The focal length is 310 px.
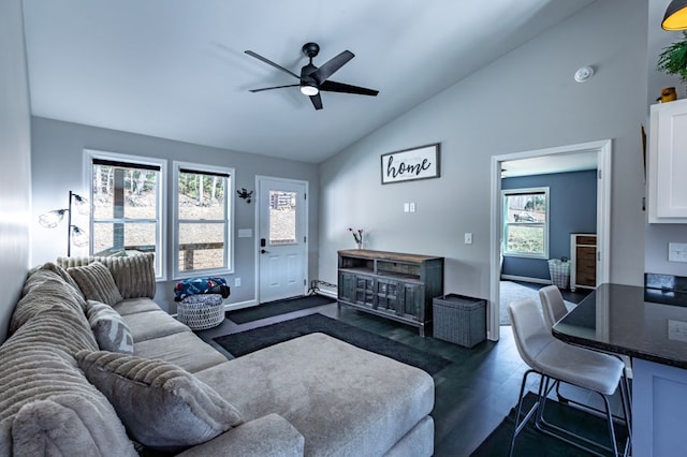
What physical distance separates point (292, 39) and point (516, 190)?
6.40m

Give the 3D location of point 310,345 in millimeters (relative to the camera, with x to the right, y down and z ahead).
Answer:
(-210, 753, 2002)

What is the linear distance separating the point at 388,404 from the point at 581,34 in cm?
367

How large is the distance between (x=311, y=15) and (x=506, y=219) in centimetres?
662

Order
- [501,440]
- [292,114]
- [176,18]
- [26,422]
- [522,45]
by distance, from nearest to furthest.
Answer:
[26,422] → [501,440] → [176,18] → [522,45] → [292,114]

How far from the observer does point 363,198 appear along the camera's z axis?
4961mm

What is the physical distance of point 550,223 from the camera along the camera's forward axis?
676 centimetres

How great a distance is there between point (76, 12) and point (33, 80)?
3.46ft

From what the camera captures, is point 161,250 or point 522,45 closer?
point 522,45

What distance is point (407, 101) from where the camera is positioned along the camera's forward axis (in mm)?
4098

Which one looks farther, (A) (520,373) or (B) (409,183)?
(B) (409,183)

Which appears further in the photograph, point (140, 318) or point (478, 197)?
point (478, 197)

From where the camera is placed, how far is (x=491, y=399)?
7.66 feet

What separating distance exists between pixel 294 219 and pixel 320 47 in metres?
3.03

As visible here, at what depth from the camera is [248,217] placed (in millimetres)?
4848

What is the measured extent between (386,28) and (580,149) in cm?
215

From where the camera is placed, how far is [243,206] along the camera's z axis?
4773 mm

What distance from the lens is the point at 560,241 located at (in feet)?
21.7

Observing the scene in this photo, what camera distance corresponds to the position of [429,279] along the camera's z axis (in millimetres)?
3742

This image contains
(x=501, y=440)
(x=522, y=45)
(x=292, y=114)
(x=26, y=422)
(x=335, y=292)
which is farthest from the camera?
(x=335, y=292)

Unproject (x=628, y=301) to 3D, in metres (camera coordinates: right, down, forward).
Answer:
(1.62, 0.42, 1.77)

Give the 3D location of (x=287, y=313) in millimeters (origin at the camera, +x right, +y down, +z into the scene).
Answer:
(-812, 1229, 4500)

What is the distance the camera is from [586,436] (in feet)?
6.42
